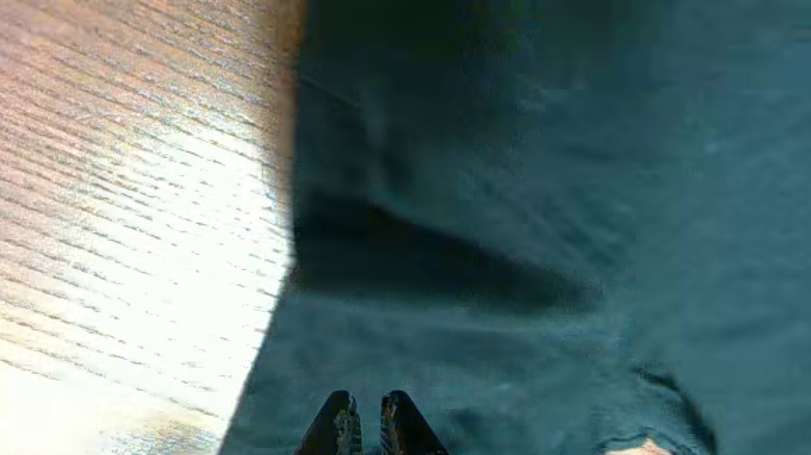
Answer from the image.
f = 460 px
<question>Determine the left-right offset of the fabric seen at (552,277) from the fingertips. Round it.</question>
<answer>6 centimetres right</answer>
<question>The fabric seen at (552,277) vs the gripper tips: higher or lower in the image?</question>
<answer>higher</answer>
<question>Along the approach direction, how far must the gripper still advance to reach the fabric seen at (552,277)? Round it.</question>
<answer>about 6 centimetres</answer>
